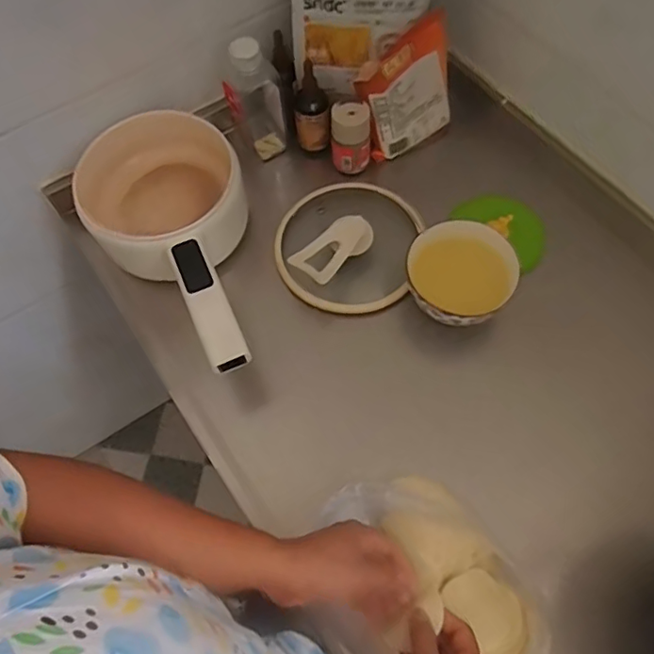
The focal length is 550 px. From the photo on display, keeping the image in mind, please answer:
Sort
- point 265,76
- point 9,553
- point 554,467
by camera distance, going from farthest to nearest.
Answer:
1. point 554,467
2. point 265,76
3. point 9,553

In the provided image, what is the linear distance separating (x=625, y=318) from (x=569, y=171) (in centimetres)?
21.9

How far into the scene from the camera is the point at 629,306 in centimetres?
76.0

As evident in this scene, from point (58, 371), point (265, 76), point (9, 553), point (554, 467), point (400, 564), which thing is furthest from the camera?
point (58, 371)

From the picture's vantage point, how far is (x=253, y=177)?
817mm

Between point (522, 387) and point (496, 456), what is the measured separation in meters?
0.11

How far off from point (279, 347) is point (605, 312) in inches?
18.09

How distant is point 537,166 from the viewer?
791 mm

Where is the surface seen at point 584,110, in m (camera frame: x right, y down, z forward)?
(0.340, -0.285, 0.732)

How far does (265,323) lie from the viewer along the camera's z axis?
2.538 feet

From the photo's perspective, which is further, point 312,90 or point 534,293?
point 534,293

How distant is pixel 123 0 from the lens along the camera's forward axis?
1.829 feet

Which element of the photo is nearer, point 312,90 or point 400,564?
point 400,564

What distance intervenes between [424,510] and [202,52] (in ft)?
2.05

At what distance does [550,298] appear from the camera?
816 mm

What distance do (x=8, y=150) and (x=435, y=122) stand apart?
561 mm

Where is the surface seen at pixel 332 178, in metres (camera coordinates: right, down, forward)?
(0.007, -0.214, 0.799)

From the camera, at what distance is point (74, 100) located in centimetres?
66.6

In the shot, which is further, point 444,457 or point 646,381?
point 444,457

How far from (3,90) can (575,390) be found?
2.693 ft

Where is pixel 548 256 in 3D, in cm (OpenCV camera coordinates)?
(32.5, -10.3, 81.2)

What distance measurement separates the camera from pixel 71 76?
2.083 feet

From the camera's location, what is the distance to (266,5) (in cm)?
74.3
